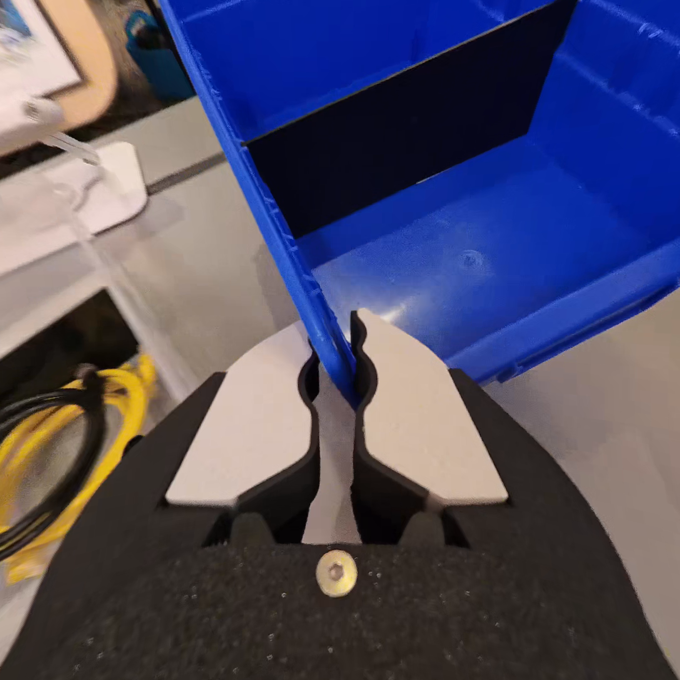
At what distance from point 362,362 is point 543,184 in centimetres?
20.6

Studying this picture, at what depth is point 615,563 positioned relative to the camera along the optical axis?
2.10 inches

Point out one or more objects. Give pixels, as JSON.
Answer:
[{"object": "clear box", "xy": [28, 243]}]

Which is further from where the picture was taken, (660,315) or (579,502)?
(660,315)

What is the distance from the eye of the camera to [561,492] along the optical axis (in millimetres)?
64

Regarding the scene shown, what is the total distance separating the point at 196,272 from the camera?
0.344m

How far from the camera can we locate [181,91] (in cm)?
174.1

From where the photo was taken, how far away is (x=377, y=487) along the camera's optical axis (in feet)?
0.230

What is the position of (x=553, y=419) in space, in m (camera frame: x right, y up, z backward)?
(0.147, -0.054, -0.231)

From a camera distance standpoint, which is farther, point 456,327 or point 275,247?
point 456,327

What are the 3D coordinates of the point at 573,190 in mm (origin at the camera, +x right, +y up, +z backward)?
(150, 96, -214)

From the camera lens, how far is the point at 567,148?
214 millimetres

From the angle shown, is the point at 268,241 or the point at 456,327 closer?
the point at 268,241

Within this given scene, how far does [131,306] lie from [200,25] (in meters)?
0.192

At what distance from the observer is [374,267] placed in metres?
0.216

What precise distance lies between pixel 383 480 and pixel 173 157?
0.514 metres

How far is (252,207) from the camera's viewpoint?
12.7 cm

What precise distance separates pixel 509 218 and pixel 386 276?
88 mm
